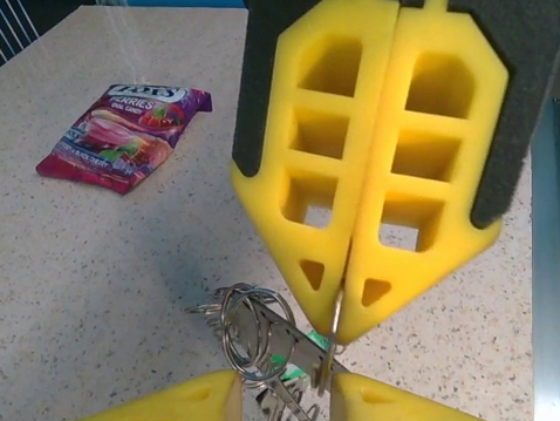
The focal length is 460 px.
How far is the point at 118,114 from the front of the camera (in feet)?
1.577

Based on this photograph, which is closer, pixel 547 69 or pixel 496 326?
pixel 547 69

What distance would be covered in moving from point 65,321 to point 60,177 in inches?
6.94

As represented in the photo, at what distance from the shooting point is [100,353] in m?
0.321

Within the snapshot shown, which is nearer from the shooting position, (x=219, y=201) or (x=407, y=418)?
(x=407, y=418)

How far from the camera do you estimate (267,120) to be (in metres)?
0.087

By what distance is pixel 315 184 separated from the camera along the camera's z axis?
0.091m

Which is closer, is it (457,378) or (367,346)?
(457,378)

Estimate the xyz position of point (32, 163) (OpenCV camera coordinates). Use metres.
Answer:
(-0.268, -0.050, 0.491)

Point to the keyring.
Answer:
(244, 318)

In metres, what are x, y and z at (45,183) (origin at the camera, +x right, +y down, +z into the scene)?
(-0.240, -0.027, 0.464)

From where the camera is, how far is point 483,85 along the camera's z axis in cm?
7.7

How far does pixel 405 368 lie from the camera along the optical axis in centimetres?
28.5

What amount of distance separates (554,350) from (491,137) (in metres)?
0.270

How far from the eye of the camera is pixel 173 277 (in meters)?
0.360

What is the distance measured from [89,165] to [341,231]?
41.0cm

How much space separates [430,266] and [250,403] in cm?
23.3

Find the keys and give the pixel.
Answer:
(281, 359)

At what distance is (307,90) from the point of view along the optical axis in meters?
0.084
